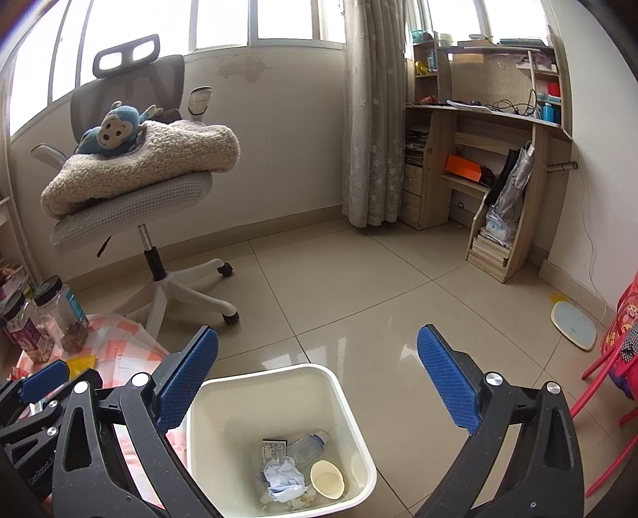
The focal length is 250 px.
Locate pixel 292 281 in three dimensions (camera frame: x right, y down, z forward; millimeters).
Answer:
(-107, 84, 987)

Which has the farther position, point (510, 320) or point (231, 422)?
point (510, 320)

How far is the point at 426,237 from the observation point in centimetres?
127.0

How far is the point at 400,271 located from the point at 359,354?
0.47 m

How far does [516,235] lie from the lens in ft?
2.45

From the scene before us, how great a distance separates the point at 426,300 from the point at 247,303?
0.66 metres

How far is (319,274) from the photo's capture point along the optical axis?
1.02 meters

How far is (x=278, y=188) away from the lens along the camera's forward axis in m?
1.29

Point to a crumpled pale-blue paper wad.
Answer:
(283, 482)

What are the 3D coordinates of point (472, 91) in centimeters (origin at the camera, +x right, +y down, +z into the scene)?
(91.4, -100.9, 98.1)

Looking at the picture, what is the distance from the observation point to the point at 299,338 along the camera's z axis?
0.73 metres

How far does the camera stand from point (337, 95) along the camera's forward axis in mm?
1161

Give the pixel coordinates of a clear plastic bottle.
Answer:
[307, 440]

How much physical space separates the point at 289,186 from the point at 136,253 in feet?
3.10

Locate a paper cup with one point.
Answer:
[327, 478]

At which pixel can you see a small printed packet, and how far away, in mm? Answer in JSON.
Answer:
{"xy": [274, 449], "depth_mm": 410}

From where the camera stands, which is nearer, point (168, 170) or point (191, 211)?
point (168, 170)

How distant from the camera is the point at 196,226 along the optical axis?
1.19m

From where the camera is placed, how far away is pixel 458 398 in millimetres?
67

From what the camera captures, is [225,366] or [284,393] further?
[225,366]

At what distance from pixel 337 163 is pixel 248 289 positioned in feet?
2.91
